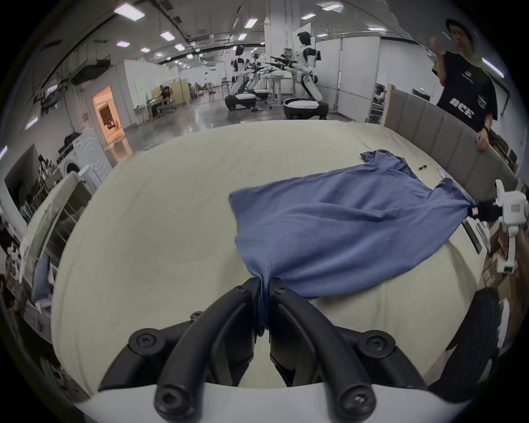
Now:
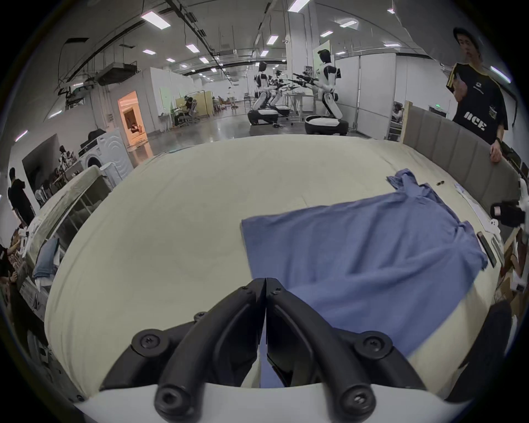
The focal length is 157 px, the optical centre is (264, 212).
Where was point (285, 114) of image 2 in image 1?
[263, 97]
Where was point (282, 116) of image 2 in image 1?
[260, 99]
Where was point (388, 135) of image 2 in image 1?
[370, 117]
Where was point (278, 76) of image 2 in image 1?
[256, 59]
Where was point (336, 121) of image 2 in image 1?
[316, 103]
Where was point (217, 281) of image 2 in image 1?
[193, 279]
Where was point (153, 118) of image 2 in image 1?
[129, 111]
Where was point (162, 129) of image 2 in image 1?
[138, 122]
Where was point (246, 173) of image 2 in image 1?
[217, 168]
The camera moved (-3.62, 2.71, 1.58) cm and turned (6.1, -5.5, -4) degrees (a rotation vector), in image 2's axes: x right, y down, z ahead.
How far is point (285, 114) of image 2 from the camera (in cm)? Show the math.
Match in image 1: (263, 97)
Lens distortion: too large to triangulate
Depth ≈ 408.7 cm
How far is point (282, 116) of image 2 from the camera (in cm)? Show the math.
Match in image 1: (260, 99)
Lens distortion: too large to triangulate
Depth ≈ 409.2 cm
